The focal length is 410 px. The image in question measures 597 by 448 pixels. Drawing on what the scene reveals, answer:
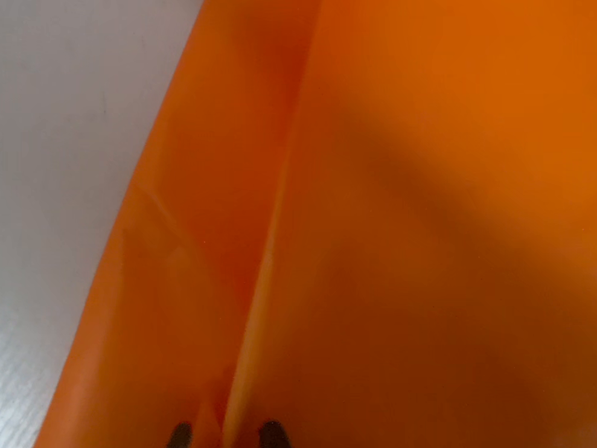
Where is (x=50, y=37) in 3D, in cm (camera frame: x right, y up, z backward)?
(-7.0, 5.0, -10.3)

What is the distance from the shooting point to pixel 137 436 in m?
0.11

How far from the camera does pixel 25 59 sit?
0.10m

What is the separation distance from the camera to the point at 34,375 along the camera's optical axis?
9.8 cm

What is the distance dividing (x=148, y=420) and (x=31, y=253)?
0.177 ft

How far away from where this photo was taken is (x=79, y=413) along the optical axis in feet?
0.33

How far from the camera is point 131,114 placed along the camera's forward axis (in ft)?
0.37

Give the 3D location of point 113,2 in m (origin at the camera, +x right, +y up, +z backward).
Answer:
(-0.055, 0.062, -0.111)

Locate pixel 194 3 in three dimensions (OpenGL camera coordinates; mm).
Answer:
(-32, 64, -121)

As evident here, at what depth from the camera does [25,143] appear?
0.10 meters

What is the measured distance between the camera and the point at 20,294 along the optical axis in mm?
98

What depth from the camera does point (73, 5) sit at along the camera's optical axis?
0.348 ft

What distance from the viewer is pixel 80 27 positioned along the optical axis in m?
0.11
